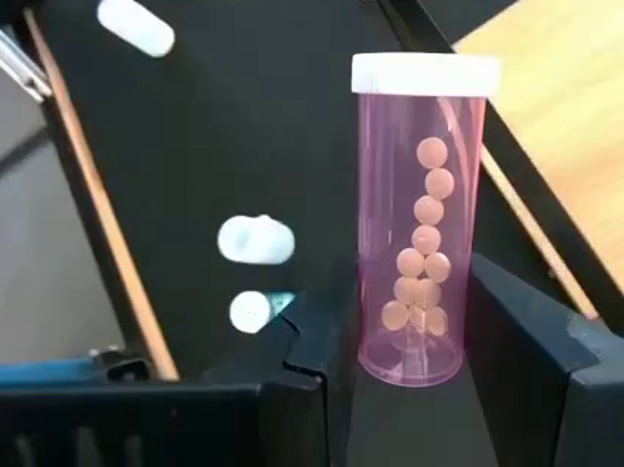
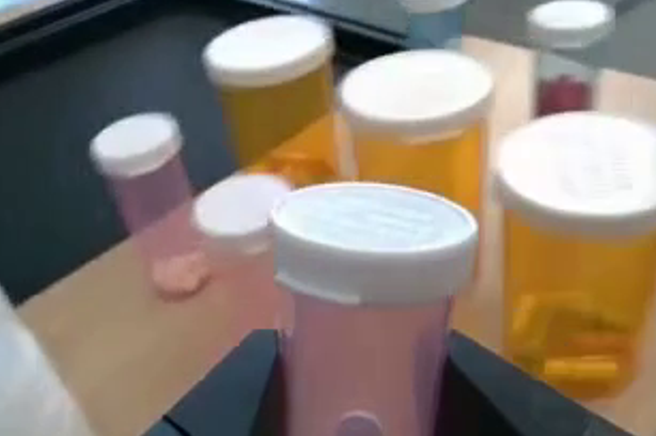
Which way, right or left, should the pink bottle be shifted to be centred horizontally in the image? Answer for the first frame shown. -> left
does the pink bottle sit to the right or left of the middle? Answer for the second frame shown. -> left
